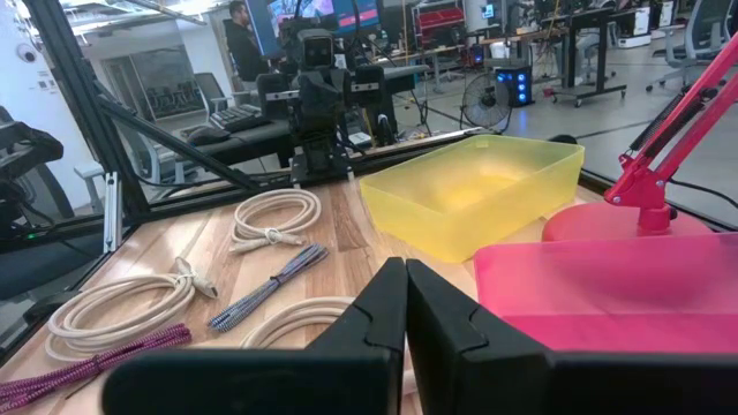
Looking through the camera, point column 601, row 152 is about 125 in away.
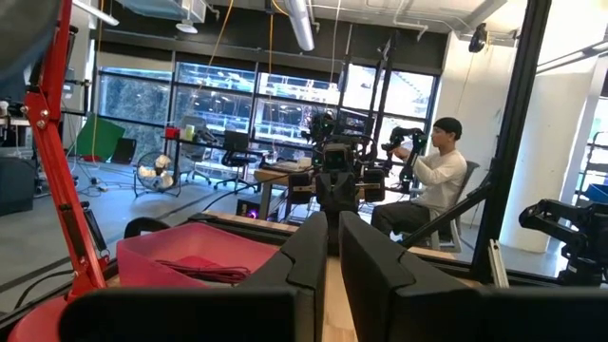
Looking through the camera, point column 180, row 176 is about 177 in away.
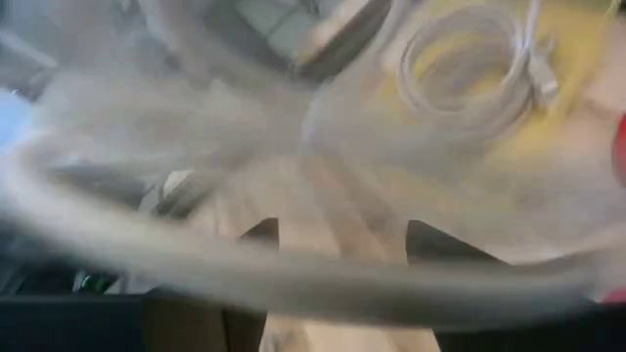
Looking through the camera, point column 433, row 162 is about 15 in away.
